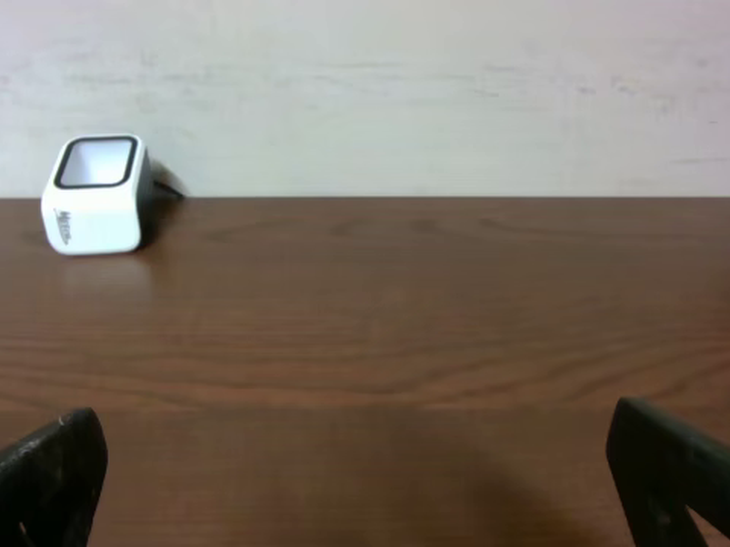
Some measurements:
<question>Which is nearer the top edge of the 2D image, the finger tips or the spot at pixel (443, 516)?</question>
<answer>The finger tips</answer>
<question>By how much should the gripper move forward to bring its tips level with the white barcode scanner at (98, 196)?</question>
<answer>Roughly 14.7 inches</answer>
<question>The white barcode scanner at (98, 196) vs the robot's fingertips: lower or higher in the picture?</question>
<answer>Higher</answer>
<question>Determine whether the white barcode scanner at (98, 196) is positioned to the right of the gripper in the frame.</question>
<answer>No</answer>
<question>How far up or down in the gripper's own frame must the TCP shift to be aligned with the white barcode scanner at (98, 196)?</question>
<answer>Down by 2.2 inches</answer>
